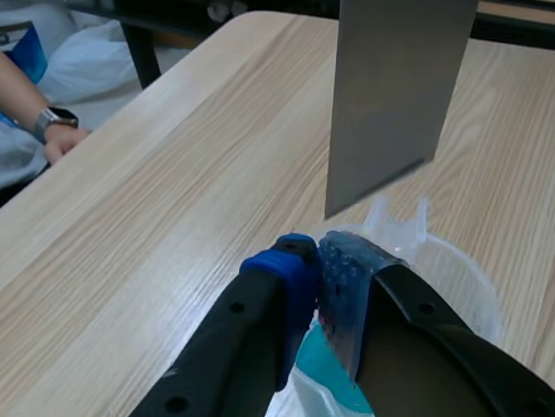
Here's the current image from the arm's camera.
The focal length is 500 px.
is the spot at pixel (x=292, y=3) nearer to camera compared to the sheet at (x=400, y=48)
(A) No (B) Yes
A
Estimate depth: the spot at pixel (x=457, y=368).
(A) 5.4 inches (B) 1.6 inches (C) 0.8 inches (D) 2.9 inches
D
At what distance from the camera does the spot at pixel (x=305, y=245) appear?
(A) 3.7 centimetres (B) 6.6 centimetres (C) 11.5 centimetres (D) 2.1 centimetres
C
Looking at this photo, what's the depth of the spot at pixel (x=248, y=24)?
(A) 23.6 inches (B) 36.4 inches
A
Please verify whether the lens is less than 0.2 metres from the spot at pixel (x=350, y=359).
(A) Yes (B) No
A
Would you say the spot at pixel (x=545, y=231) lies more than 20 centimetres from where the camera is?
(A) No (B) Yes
B
